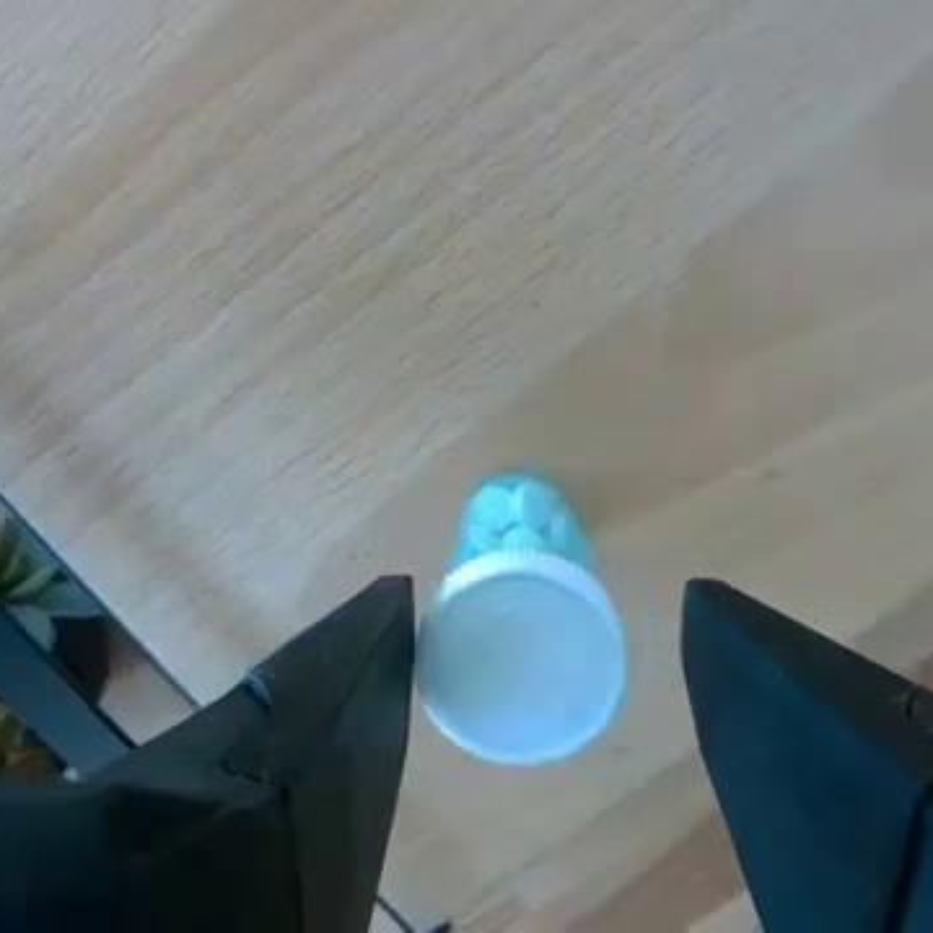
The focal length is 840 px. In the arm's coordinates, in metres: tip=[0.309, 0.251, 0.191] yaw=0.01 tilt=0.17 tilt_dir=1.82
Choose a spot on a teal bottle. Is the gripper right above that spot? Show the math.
Teal bottle: at (517, 625)
Where the gripper would land: (564, 619)
Gap right in the picture ≈ -0.006 m
Gap up in the picture ≈ 0.003 m
Picture right, in the arm's axes = (cos(yaw), sin(yaw)) = (cos(0.01), sin(0.01)) = (1.000, 0.010)
Picture up, in the arm's axes = (-sin(yaw), cos(yaw)) = (-0.010, 1.000)
Move = gap right × picture right + gap up × picture up = -0.006 × (1.000, 0.010) + 0.003 × (-0.010, 1.000) = (-0.006, 0.003) m
Goal = tip + move = (0.309, 0.251) + (-0.006, 0.003) = (0.303, 0.254) m
Length of the move = √((-0.006)² + 0.003²) = 0.007 m
Lined up (within 0.02 m)? 0.007 < 0.02, so yes
